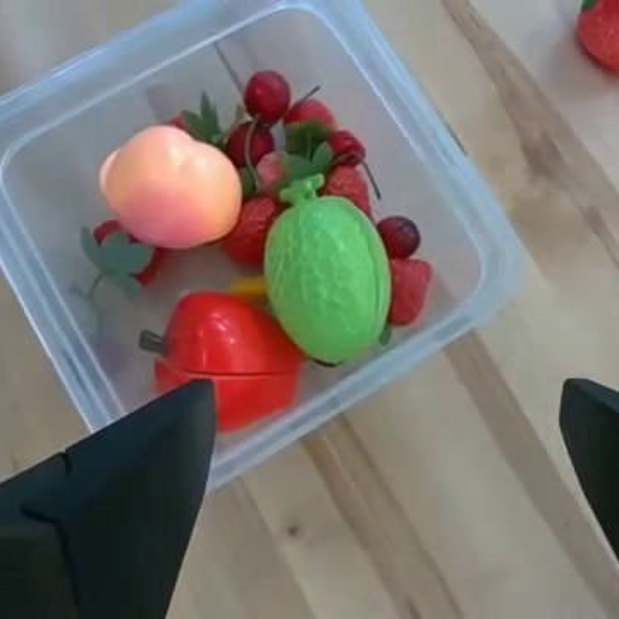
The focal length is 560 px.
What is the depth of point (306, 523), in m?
0.258
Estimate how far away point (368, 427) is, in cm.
26.6
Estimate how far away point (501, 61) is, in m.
0.300
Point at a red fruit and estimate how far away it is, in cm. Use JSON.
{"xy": [413, 272], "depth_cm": 25.4}
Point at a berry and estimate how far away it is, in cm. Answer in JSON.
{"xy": [398, 231], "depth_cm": 25.8}
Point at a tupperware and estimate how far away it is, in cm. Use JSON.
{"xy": [7, 157], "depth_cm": 22.4}
